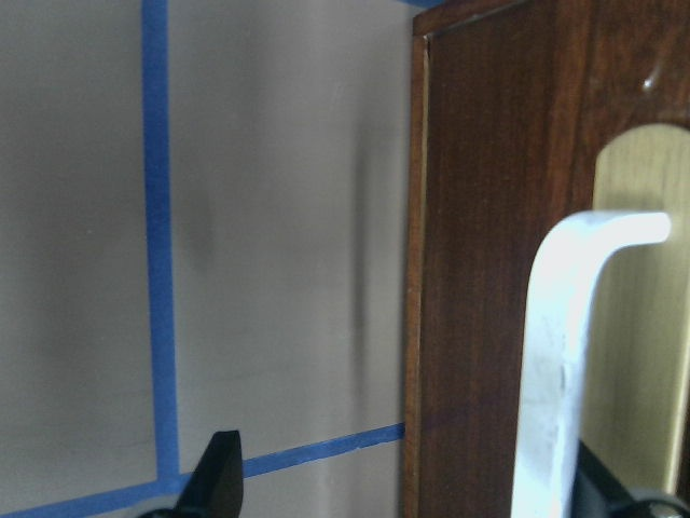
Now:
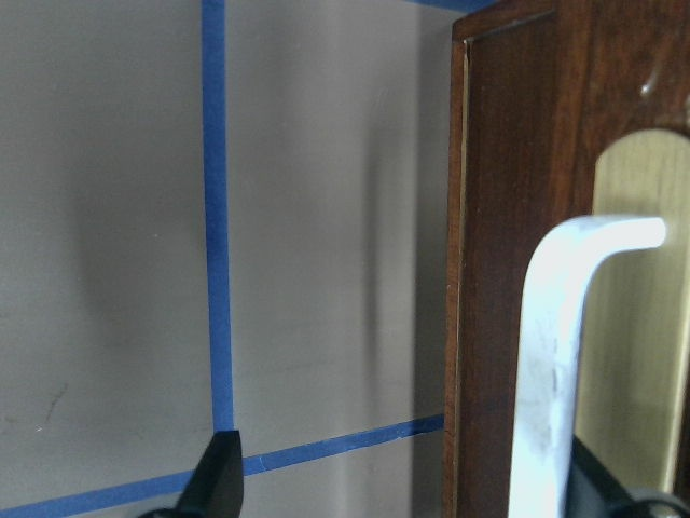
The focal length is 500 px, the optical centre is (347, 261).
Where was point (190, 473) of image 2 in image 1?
[129, 489]
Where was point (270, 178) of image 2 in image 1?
[218, 173]
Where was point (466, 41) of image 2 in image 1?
[426, 37]
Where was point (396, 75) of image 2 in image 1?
[355, 67]
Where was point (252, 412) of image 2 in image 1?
[199, 424]
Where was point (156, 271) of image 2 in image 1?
[90, 271]
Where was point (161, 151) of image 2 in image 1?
[95, 141]
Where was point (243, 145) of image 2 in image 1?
[188, 136]
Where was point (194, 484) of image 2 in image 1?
on the gripper
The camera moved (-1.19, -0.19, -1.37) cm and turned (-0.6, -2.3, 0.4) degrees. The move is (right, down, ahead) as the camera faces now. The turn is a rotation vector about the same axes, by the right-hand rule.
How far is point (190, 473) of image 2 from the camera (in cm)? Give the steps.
Match in image 1: (129, 489)
Lens distortion: small
Without the rotation = (129, 489) rotated by (0.6, 2.3, -0.4) degrees = (155, 480)
Parallax in x = 155 − 190 = -35 px
Pixels from centre = 155 − 347 = -192 px
Depth = (focal length × move right − pixels from centre × move ahead) / parallax = (500 × (-1.19) − (-192) × (-1.37)) / (-35) = (-595 − 263.04) / (-35) = -858.04 / (-35) = 24.5 cm
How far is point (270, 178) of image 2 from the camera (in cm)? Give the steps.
Match in image 1: (218, 173)
Lens distortion: small
Without the rotation = (218, 173) rotated by (0.6, 2.3, -0.4) degrees = (238, 169)
Parallax in x = 238 − 270 = -32 px
Pixels from centre = 238 − 347 = -109 px
Depth = (focal length × move right − pixels from centre × move ahead) / parallax = (500 × (-1.19) − (-109) × (-1.37)) / (-32) = (-595 − 149.33) / (-32) = -744.33 / (-32) = 23.3 cm
